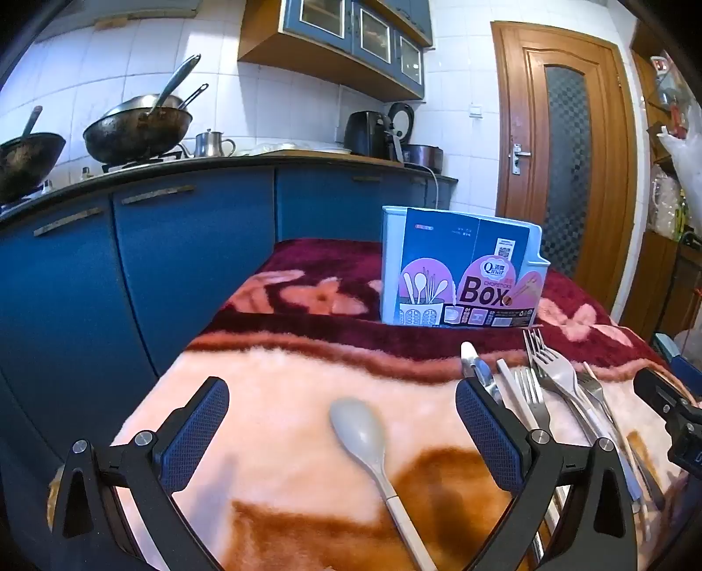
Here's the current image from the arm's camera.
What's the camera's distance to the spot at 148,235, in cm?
40.4 cm
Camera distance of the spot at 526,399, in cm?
16.0 cm
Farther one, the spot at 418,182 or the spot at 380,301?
the spot at 418,182
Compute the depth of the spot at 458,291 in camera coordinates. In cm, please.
24.0 cm
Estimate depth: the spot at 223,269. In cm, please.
56.2 cm
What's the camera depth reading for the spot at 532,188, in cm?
111.7 cm
